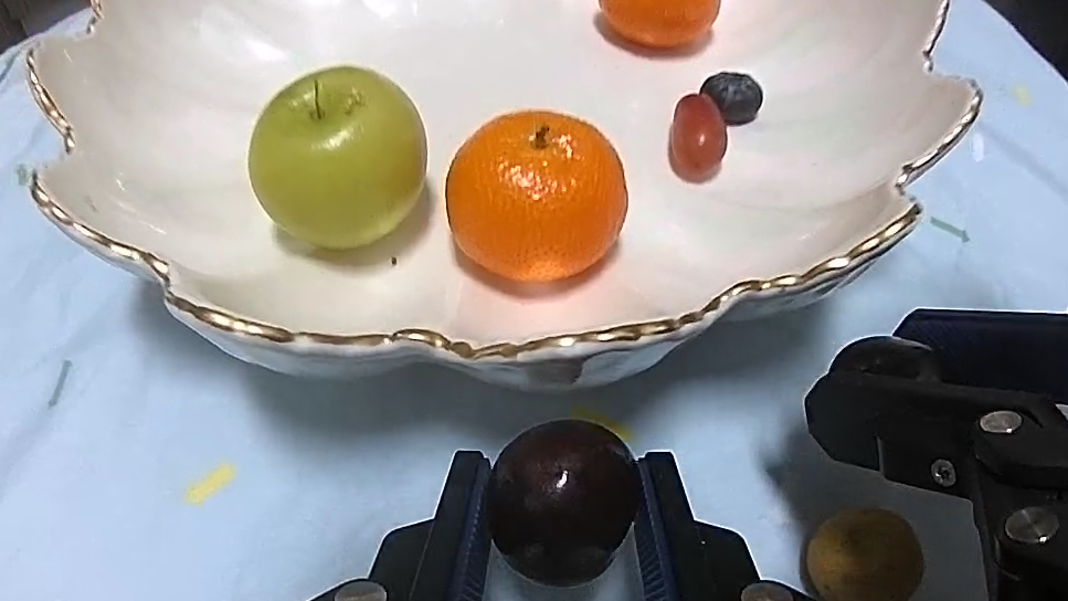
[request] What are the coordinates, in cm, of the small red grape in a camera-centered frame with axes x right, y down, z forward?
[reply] (4.2, -5.0, 20.2)
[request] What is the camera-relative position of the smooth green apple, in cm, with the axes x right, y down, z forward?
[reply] (-5.5, -3.5, 15.6)
